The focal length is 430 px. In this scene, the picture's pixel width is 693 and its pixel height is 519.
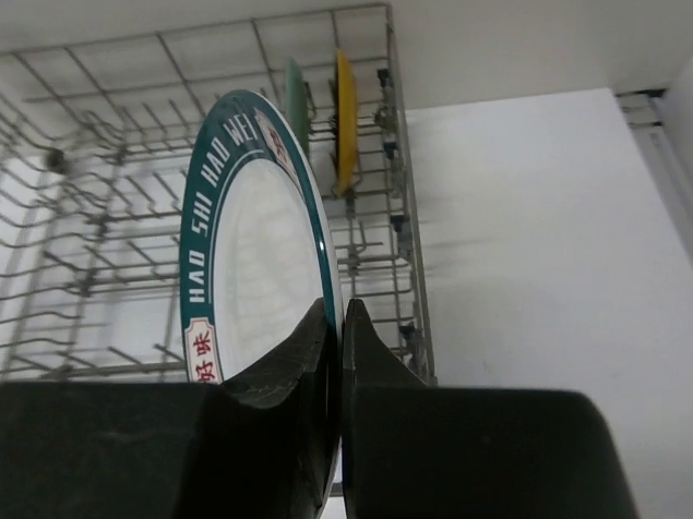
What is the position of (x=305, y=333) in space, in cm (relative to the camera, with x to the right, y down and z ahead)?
(-1.0, 1.8, 10.8)

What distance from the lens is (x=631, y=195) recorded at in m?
0.488

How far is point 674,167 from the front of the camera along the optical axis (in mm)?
517

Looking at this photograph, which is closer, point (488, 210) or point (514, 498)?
point (514, 498)

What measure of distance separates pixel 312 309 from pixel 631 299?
1.421ft

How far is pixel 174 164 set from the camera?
1.877 feet

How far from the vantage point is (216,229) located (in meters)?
0.257

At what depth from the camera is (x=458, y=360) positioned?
16.98 inches

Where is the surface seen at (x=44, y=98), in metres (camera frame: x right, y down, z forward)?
(-0.386, -0.206, 0.548)

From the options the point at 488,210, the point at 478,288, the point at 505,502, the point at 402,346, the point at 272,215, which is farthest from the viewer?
the point at 488,210

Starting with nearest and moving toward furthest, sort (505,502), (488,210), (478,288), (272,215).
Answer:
(505,502), (272,215), (478,288), (488,210)

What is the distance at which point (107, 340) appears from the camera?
1.569 ft

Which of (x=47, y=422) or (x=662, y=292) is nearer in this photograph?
(x=47, y=422)

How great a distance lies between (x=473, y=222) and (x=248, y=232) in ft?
1.091

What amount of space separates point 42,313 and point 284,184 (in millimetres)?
424

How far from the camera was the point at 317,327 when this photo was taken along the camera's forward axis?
4.44 inches

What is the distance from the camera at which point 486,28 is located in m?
0.484

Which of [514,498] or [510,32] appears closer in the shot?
[514,498]

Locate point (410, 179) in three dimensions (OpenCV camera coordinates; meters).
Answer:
(0.053, -0.066, 0.351)

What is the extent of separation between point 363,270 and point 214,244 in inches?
9.15

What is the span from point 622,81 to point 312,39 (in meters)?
0.413

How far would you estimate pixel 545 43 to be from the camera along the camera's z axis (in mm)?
502

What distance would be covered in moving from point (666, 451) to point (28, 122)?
81.5 centimetres
